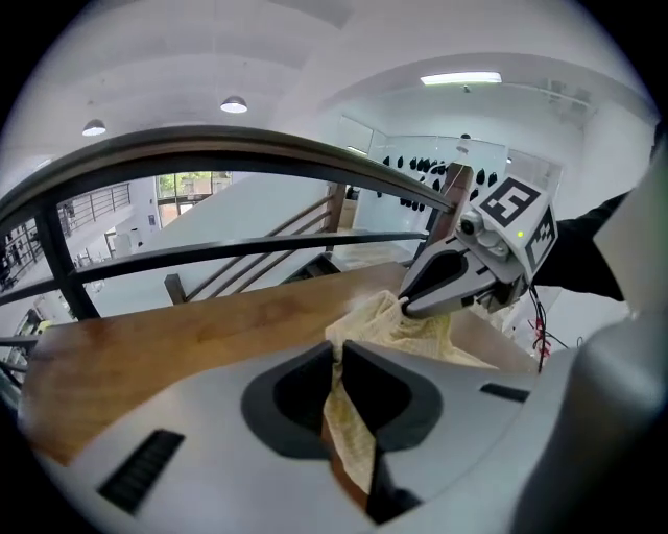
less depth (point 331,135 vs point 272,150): point 272,150
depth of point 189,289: 1.53 m
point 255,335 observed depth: 0.21 m
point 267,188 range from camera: 1.53 m
